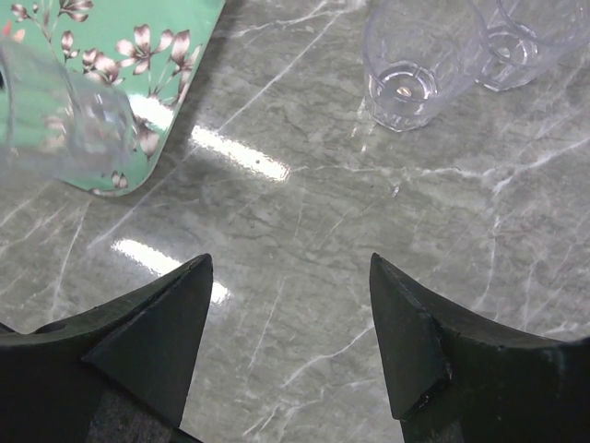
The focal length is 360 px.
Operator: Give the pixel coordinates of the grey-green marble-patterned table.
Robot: (304, 204)
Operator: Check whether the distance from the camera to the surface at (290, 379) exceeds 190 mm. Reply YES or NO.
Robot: YES
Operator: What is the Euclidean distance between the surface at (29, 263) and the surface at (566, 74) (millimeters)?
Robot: They're about 535 mm apart.
